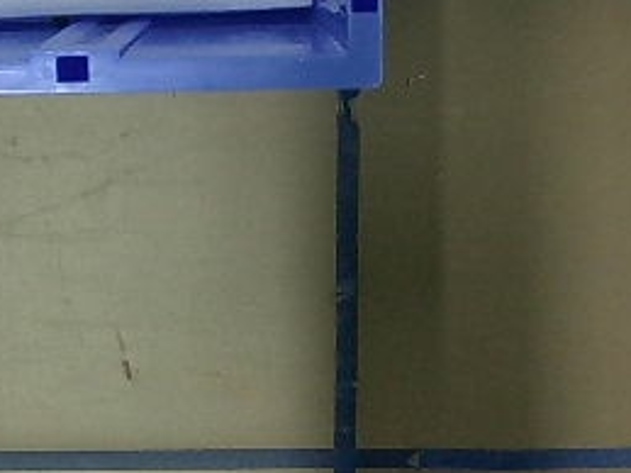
From where the picture was taken, point <408, 1> is about 49.0 centimetres away.
From where the picture was taken, point <456, 393> is about 53.8 centimetres away.
From where the picture was taken, point <417, 184> is about 51.1 centimetres away.
From where the picture was taken, point <352, 203> is about 51.2 centimetres away.
From where the picture was taken, point <108, 391> is about 53.0 centimetres away.
From where the picture was taken, point <556, 262> is about 52.4 centimetres away.
Point <505, 37> lies at roughly 49.6 centimetres from the camera.
Point <505, 37> and point <108, 391> are 24.3 centimetres apart.
